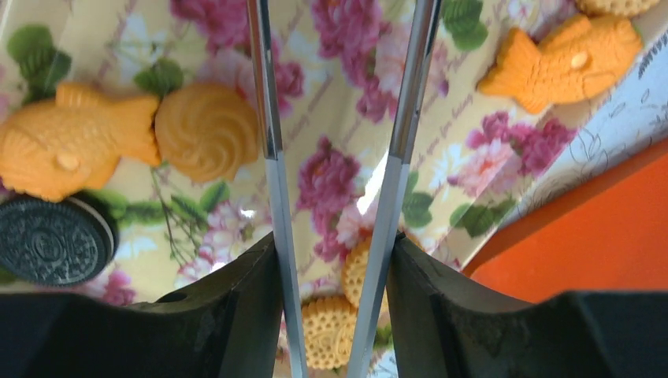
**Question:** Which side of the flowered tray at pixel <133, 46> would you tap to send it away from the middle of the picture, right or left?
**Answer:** right

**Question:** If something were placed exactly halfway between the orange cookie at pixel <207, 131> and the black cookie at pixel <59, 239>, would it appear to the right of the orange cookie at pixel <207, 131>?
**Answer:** no

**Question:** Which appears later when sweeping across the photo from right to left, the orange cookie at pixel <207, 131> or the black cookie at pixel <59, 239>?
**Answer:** the black cookie

